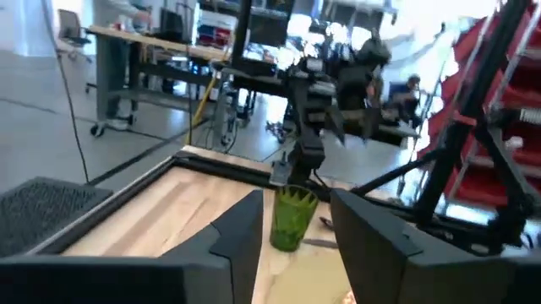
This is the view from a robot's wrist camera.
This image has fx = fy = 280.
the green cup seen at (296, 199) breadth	72 millimetres.
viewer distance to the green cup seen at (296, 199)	544 millimetres.
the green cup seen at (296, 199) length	134 millimetres.
